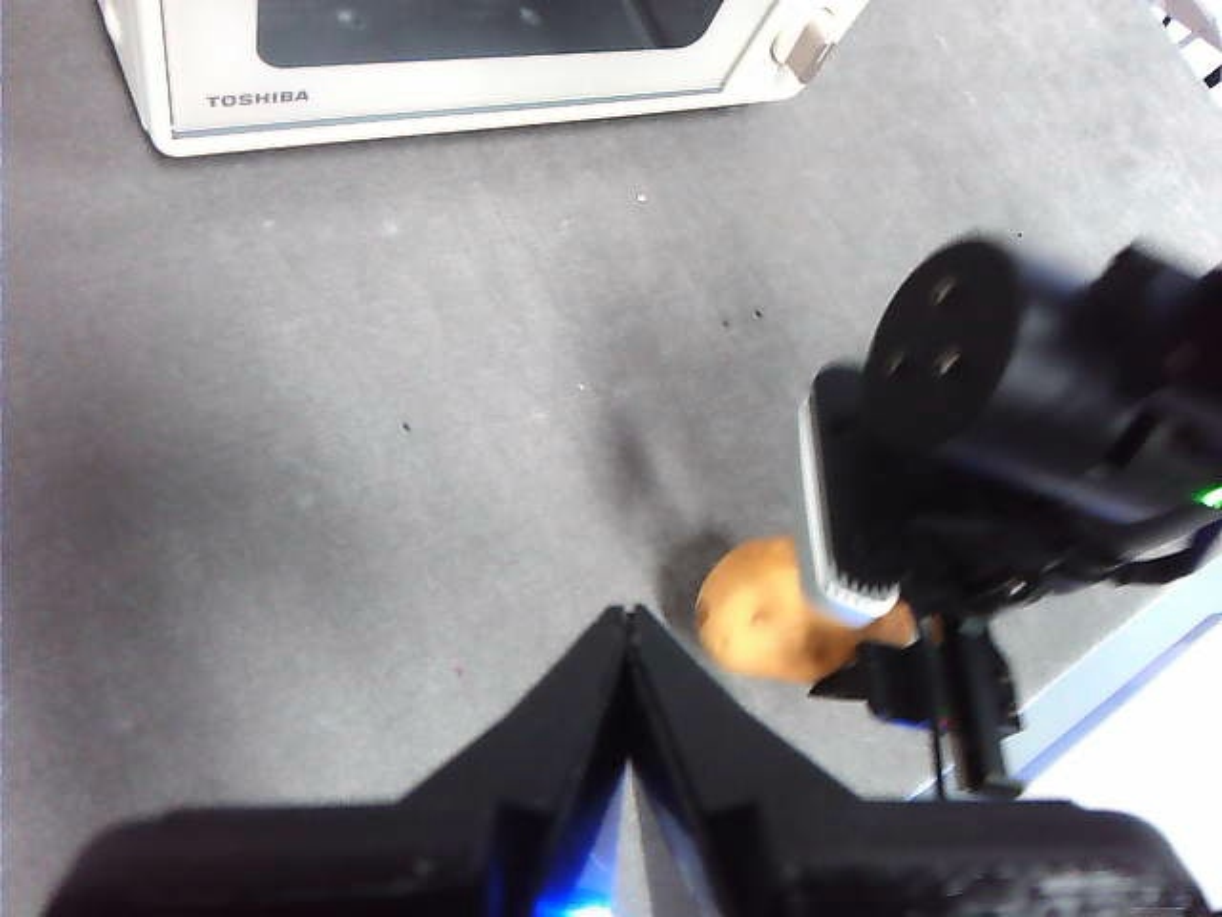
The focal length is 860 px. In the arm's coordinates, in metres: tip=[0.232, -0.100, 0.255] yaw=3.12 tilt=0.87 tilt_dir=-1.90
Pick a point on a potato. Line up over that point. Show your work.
Potato: at (758, 608)
Spot straight below the gripper: (409, 813)
Gap right in the image ≈ 0.128 m
Gap up in the image ≈ 0.077 m
Image right, in the arm's axes = (cos(yaw), sin(yaw)) = (cos(3.12), sin(3.12)) = (-1.000, 0.022)
Image up, in the arm's axes = (-sin(yaw), cos(yaw)) = (-0.022, -1.000)
Move = gap right × image right + gap up × image up = 0.128 × (-1.000, 0.022) + 0.077 × (-0.022, -1.000) = (-0.130, -0.074) m
Goal = tip + move = (0.232, -0.100) + (-0.130, -0.074) = (0.102, -0.174) m
Distance to move = √((-0.130)² + (-0.074)²) = 0.150 m
Lined up to begin with (within 0.02 m)? 0.150 ≥ 0.02, so no
